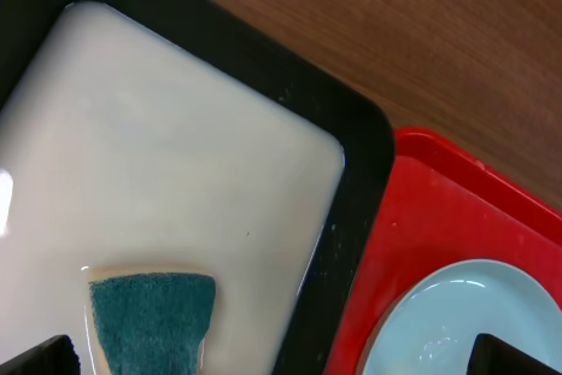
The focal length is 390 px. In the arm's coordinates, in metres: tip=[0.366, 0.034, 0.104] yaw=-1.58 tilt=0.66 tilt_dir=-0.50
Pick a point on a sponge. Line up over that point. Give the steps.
Sponge: pixel (151, 306)
Spot straight below the gripper: (206, 312)
Gap right in the image ~ -0.023 m
Gap up in the image ~ 0.004 m
Image right, in the arm's axes = (cos(yaw), sin(yaw)) = (cos(-1.58), sin(-1.58)) = (-0.009, -1.000)
Image up, in the arm's axes = (-sin(yaw), cos(yaw)) = (1.000, -0.009)
Move = gap right * image right + gap up * image up = -0.023 * (-0.009, -1.000) + 0.004 * (1.000, -0.009) = (0.004, 0.023) m
New position = tip + move = (0.366, 0.034) + (0.004, 0.023) = (0.370, 0.057) m
Length of the move = sqrt(0.004**2 + 0.023**2) = 0.023 m
Lined up to begin with (within 0.02 m)? 0.023 >= 0.02, so no
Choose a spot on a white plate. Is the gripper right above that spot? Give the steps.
White plate: pixel (479, 297)
Spot straight below the gripper: (206, 312)
Gap right in the image ~ 0.193 m
Gap up in the image ~ 0.001 m
Image right, in the arm's axes = (cos(yaw), sin(yaw)) = (cos(-1.58), sin(-1.58)) = (-0.009, -1.000)
Image up, in the arm's axes = (-sin(yaw), cos(yaw)) = (1.000, -0.009)
Move = gap right * image right + gap up * image up = 0.193 * (-0.009, -1.000) + 0.001 * (1.000, -0.009) = (-0.001, -0.193) m
New position = tip + move = (0.366, 0.034) + (-0.001, -0.193) = (0.365, -0.159) m
Length of the move = sqrt((-0.001)**2 + (-0.193)**2) = 0.193 m
Lined up (within 0.02 m)? 0.193 >= 0.02, so no
